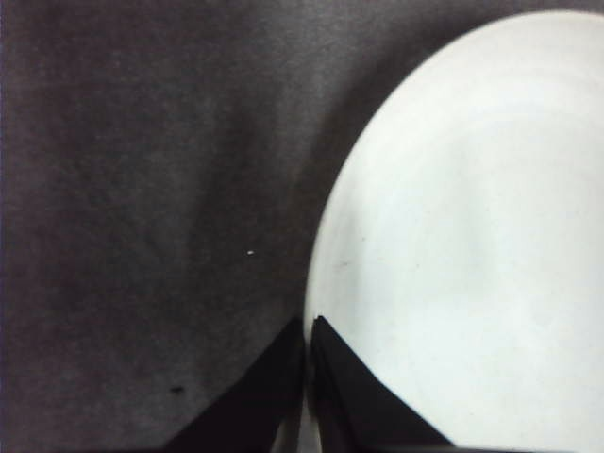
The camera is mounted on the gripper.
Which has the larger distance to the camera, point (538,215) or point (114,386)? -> point (538,215)
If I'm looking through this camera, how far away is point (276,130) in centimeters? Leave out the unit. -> 14.6
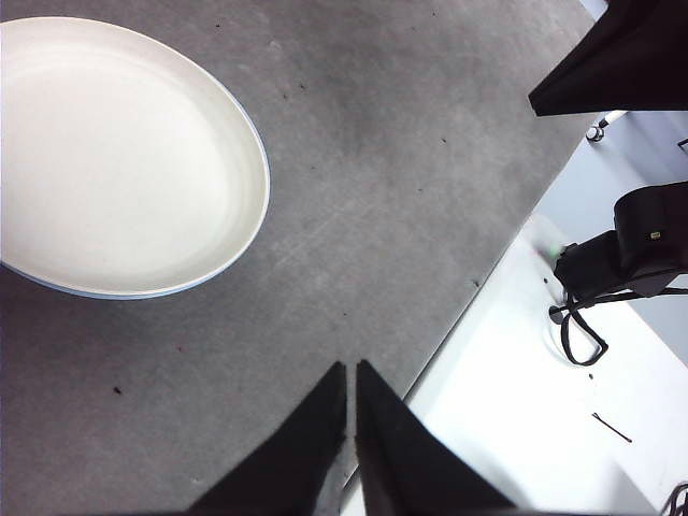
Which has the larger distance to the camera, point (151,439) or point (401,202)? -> point (401,202)
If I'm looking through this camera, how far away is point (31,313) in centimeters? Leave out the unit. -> 28.5
